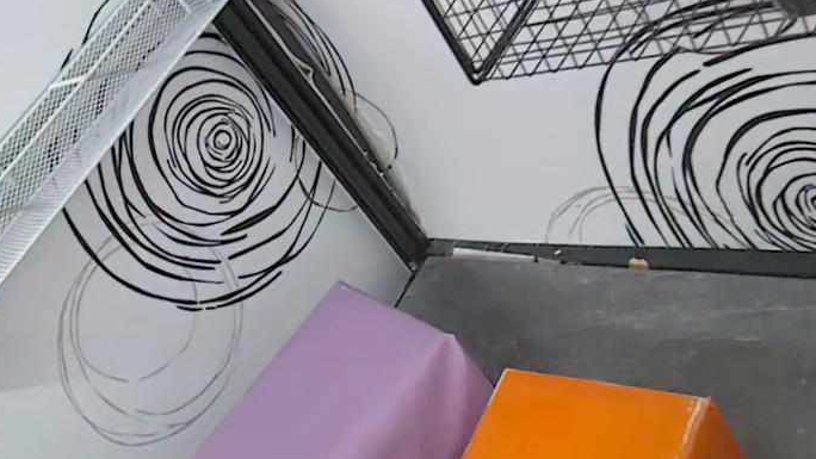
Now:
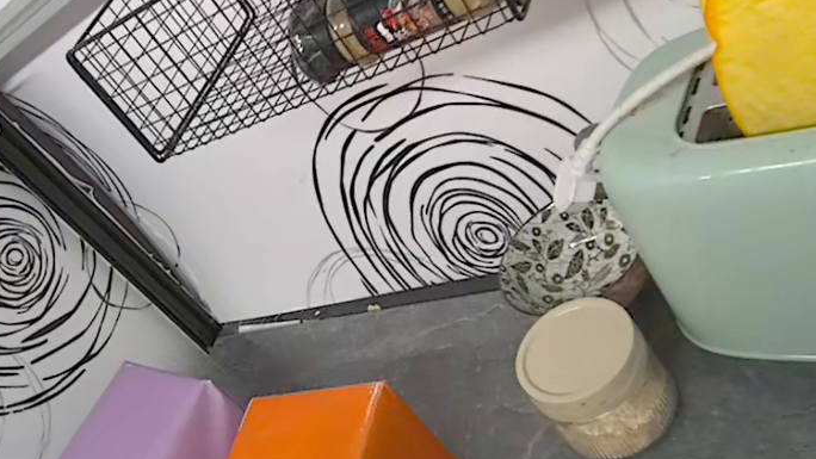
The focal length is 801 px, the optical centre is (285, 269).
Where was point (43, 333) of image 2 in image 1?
[243, 227]
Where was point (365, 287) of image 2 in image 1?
[629, 235]
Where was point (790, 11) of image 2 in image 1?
out of view
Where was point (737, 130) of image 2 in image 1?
out of view
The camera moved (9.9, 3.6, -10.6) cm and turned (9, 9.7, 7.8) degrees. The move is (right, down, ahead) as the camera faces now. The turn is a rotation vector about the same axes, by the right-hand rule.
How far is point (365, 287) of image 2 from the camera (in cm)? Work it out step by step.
Match in image 1: (629, 235)
Lens distortion: small
Corrected for the turn = (629, 235) rotated by (-9, -9.7, -7.8) degrees = (480, 324)
Shift in x = 480 - 365 = 115 px
Pixels from centre = 480 - 285 = 195 px
Depth = (focal length * move right - pixels from centre * move ahead) / shift = (801 * 9.9 - 195 * (-10.6)) / 115 = (7929.9 - (-2067)) / 115 = 9996.9 / 115 = 86.9 cm
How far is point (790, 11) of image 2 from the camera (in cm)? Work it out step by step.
Match in image 1: out of view, so can't triangulate
Estimated depth ≈ 36.5 cm
